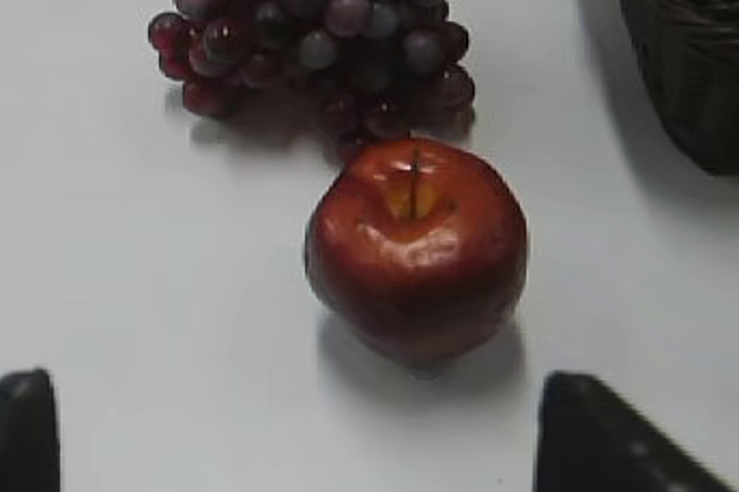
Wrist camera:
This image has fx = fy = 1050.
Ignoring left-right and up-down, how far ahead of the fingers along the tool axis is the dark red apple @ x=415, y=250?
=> 20.5 centimeters
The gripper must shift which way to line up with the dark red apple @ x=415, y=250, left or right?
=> right
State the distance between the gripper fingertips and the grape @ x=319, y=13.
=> 32.9 centimeters
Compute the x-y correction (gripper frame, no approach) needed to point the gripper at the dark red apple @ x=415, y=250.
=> right by 4.1 centimeters, down by 7.0 centimeters
